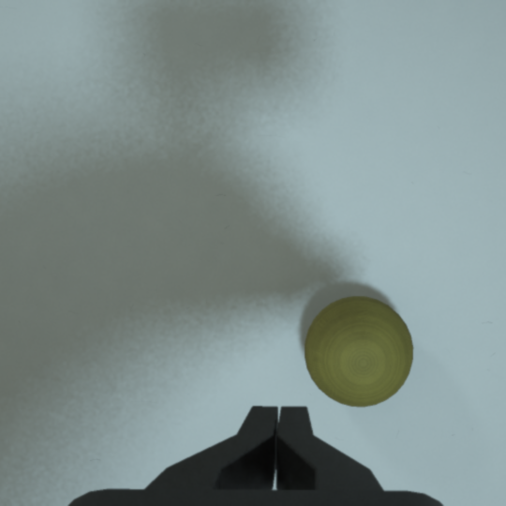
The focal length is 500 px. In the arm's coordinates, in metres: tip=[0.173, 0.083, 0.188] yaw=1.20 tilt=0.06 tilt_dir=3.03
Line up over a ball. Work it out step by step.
Ball: at (358, 351)
Where the gripper would land: (299, 334)
Error right in the image ≈ 0.035 m
Error up in the image ≈ 0.003 m
Image right, in the arm's axes = (cos(yaw), sin(yaw)) = (cos(1.20), sin(1.20)) = (0.362, 0.932)
Image up, in the arm's axes = (-sin(yaw), cos(yaw)) = (-0.932, 0.362)
Move = error right × image right + error up × image up = 0.035 × (0.362, 0.932) + 0.003 × (-0.932, 0.362) = (0.010, 0.034) m
New position = tip + move = (0.173, 0.083) + (0.010, 0.034) = (0.183, 0.117) m
Distance to move = √(0.010² + 0.034²) = 0.035 m
Lined up before the move (within 0.02 m)? 0.035 ≥ 0.02, so no
